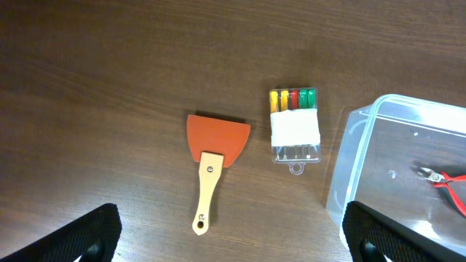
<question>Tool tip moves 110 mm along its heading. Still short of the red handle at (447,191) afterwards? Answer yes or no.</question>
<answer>Yes.</answer>
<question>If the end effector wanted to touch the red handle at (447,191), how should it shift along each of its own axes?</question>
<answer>Right 318 mm, then down 162 mm, then forward 203 mm.</answer>
